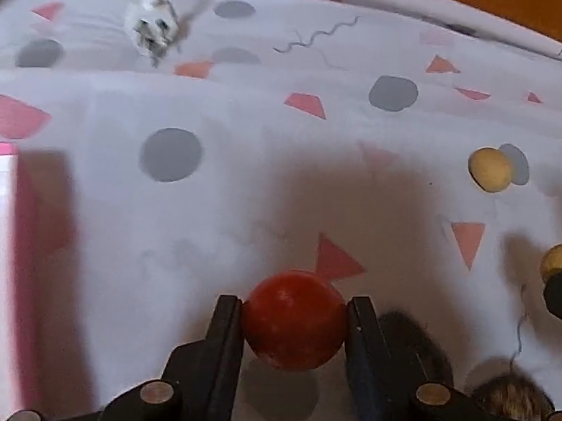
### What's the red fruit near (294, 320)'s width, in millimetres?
about 27 millimetres

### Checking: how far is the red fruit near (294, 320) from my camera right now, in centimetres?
about 11.1 centimetres

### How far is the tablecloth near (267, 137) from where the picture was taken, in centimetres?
about 22.8 centimetres

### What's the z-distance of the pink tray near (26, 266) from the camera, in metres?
about 0.149 metres

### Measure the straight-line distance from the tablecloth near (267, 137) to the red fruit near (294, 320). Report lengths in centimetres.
about 13.3 centimetres

